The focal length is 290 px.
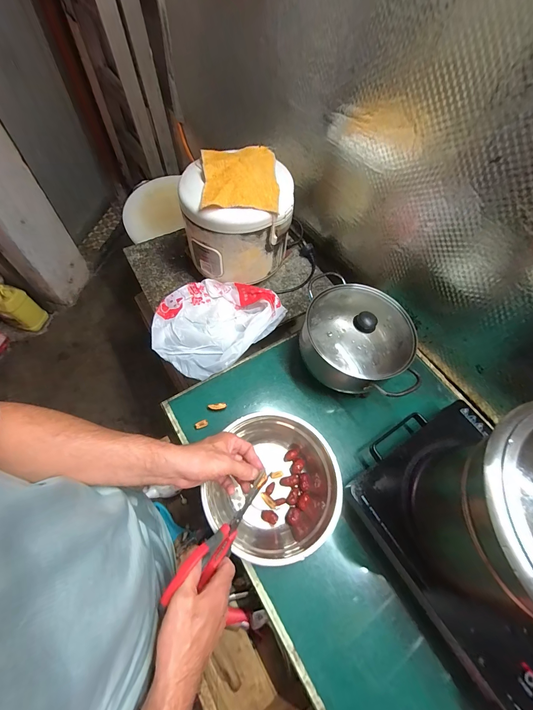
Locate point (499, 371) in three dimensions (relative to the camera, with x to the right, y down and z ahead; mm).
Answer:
(467, 32, 605)

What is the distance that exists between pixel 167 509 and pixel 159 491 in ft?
0.226

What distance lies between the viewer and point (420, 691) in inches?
17.59

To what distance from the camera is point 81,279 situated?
1.696m

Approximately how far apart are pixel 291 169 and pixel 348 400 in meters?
0.644

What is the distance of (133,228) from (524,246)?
3.830ft

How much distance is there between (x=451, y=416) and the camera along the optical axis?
1.959 feet

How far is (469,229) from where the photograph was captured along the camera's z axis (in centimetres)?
53.2

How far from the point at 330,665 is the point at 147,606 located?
33.2 cm

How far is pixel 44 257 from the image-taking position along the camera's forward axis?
1434mm

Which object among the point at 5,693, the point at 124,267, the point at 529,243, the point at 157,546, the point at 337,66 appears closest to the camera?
the point at 5,693

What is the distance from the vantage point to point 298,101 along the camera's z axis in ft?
2.422

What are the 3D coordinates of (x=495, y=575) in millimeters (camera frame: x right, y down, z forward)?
(267, 258, 353)

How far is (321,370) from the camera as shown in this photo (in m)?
0.622

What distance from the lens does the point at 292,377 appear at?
2.197ft

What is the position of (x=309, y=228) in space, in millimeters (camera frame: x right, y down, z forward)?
(130, -394, 911)

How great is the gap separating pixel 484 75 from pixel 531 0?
0.229ft

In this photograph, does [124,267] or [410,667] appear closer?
[410,667]

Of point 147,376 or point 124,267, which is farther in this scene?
point 124,267

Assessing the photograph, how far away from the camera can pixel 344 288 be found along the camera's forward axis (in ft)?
2.095

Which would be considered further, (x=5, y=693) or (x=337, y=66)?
(x=337, y=66)

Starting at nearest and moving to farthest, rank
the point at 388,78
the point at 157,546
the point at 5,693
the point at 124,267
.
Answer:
the point at 5,693 → the point at 157,546 → the point at 388,78 → the point at 124,267

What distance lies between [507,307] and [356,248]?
14.62 inches
